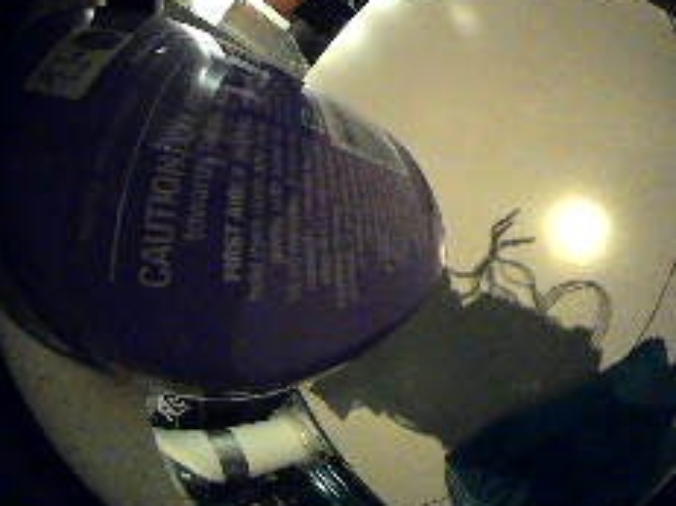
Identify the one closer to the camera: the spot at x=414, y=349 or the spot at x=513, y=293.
The spot at x=513, y=293
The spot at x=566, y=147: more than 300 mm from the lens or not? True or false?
False
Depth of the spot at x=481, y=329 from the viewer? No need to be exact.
155 mm
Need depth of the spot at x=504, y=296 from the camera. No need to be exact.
145 mm
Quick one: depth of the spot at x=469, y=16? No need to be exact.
175 mm
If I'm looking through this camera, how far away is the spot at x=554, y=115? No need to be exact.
113 mm
